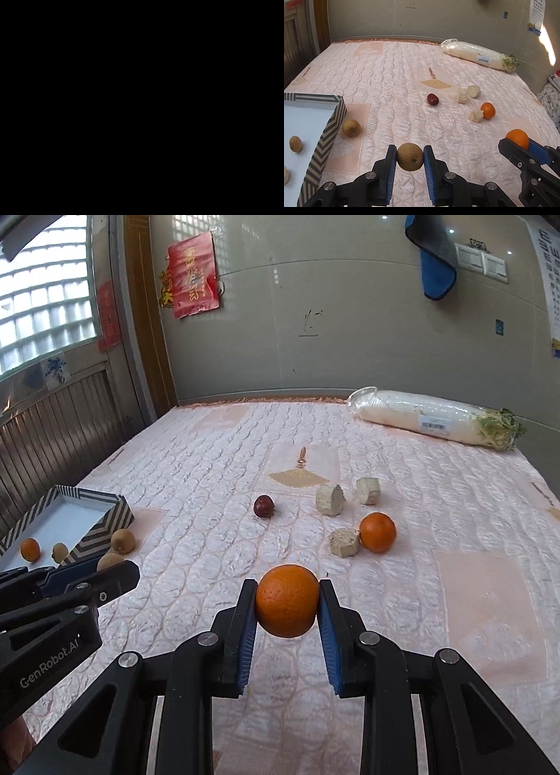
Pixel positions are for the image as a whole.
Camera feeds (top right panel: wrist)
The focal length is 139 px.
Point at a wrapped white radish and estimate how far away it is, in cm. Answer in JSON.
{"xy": [478, 56], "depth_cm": 41.6}
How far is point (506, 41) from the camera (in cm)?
63.6
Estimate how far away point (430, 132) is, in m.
0.22
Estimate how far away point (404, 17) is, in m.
0.59
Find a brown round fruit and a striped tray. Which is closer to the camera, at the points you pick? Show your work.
Brown round fruit: pixel (410, 157), depth ~ 10.9 cm
Striped tray: pixel (329, 127), depth ~ 17.5 cm
Compare the depths: 10.9 < 17.5
Closer: brown round fruit
